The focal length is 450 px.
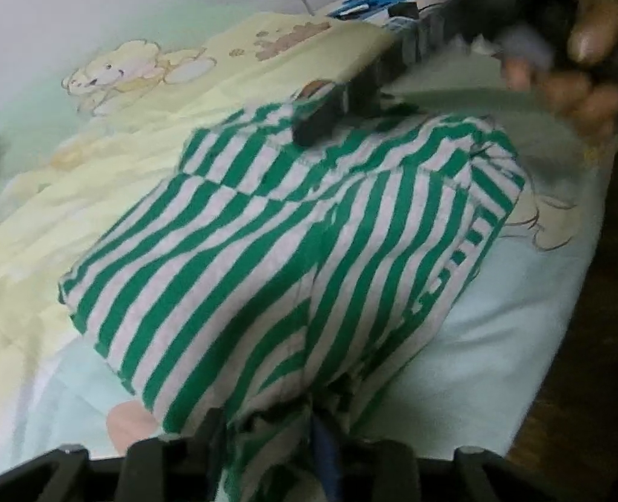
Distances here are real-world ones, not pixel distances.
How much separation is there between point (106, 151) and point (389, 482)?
0.430 m

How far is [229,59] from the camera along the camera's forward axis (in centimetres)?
52.0

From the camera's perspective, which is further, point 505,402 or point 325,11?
point 325,11

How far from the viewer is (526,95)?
38.6cm

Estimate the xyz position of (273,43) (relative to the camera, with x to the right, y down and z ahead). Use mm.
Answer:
(-39, -265, 530)

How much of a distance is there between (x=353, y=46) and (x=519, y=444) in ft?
1.501

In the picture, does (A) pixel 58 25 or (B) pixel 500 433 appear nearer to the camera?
(B) pixel 500 433

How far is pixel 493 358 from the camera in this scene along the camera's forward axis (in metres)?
0.220

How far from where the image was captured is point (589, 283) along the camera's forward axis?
0.243 meters

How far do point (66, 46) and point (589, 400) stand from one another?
0.782 metres

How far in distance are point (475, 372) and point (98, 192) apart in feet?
1.105

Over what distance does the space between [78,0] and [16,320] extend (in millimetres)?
561

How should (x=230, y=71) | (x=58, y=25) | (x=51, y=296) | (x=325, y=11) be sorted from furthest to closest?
(x=325, y=11), (x=58, y=25), (x=230, y=71), (x=51, y=296)

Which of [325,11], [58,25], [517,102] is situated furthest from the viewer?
[325,11]

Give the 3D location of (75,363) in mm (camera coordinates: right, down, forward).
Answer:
(-151, 70, 257)

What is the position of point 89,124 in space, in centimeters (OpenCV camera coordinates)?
(-25.4, -15.7, 47.5)

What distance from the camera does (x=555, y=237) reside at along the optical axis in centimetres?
26.8

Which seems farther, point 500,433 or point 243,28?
point 243,28

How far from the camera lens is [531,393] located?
0.203 metres

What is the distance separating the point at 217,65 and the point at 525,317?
0.448 meters

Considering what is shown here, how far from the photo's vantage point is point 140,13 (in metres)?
0.670

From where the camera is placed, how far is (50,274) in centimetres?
31.2

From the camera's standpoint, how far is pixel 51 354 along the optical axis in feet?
0.866
